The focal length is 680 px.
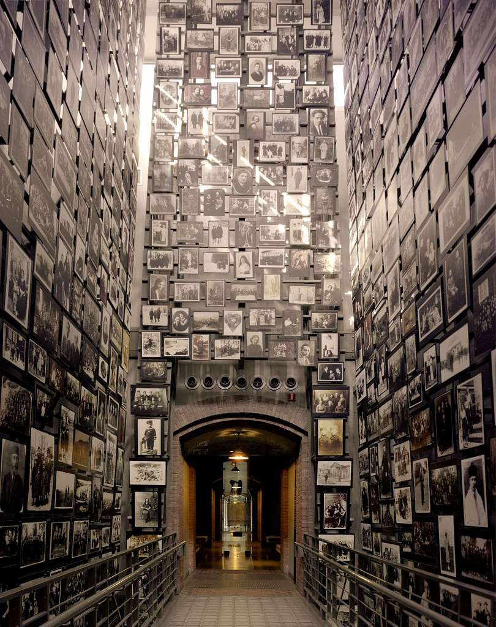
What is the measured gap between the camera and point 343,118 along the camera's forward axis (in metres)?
14.6

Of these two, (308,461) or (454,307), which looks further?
(308,461)

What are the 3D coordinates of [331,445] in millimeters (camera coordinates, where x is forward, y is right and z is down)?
(12922, 1592, 2514)

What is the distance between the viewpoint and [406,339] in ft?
27.3

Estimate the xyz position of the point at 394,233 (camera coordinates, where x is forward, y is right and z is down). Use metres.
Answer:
(8.98, 1.94, -1.06)

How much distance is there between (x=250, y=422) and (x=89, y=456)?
5041mm

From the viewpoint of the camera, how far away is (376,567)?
31.7 feet

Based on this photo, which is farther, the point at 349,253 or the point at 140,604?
the point at 349,253

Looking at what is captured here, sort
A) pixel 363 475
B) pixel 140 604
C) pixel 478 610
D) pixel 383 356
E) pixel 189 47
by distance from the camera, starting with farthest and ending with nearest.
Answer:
pixel 189 47, pixel 363 475, pixel 383 356, pixel 140 604, pixel 478 610

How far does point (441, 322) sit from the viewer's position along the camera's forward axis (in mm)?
6805

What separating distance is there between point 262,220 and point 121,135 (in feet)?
11.0

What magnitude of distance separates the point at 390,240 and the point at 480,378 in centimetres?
382

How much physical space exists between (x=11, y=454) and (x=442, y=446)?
4084 mm

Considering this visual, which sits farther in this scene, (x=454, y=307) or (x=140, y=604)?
(x=140, y=604)

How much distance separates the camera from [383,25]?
986 centimetres

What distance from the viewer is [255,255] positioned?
13.5 meters

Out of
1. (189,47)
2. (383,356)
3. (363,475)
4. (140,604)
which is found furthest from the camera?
(189,47)

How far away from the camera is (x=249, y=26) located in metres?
14.6

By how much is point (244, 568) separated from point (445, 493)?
1227cm

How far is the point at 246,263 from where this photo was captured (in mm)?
13398

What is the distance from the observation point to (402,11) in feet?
28.6

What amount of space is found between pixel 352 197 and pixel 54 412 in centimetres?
735

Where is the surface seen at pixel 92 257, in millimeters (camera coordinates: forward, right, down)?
(9328, -2143, -770)
